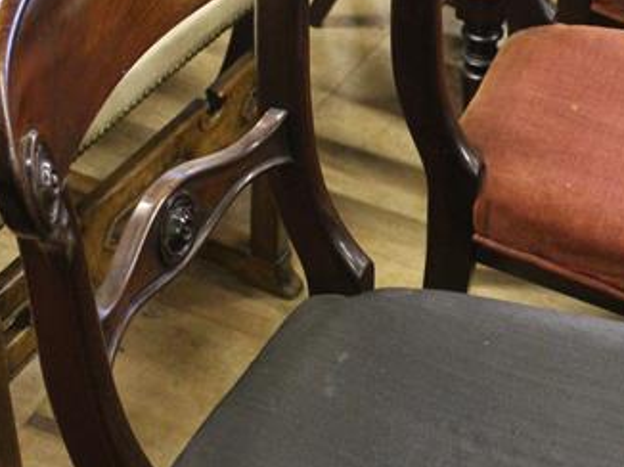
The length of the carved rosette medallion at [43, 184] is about 7.8 centimetres.
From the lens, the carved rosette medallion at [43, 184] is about 133.1 centimetres away.
